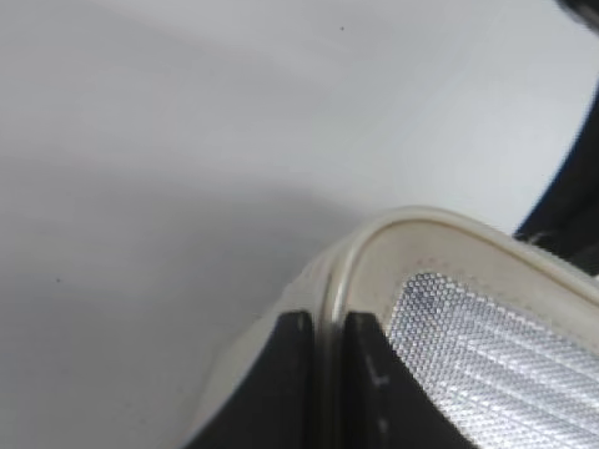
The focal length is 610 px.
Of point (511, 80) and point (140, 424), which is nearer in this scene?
point (140, 424)

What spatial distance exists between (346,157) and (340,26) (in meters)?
0.075

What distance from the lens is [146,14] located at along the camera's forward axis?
293mm

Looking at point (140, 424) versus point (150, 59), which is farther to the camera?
point (150, 59)

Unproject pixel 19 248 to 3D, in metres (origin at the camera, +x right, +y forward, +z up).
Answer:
(-0.111, 0.249, -0.009)

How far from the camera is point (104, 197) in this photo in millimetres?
263

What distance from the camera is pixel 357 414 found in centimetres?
9.0

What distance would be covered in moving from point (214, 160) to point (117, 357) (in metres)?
0.093

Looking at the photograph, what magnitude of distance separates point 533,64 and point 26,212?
272mm

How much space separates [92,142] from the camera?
0.881 ft

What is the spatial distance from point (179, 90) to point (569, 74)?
22.0 centimetres

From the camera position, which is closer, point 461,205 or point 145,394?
point 145,394

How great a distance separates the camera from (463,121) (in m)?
0.318

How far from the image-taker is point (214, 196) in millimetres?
274

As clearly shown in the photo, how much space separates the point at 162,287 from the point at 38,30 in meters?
0.131

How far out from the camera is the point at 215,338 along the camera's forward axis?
10.08 inches

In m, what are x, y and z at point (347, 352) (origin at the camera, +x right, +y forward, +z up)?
(0.008, 0.104, -0.021)

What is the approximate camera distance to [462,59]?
0.330 meters

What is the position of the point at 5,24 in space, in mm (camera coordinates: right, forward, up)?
(-131, 275, 90)

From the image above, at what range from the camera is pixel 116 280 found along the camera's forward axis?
0.254 metres

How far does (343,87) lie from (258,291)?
11.3 cm
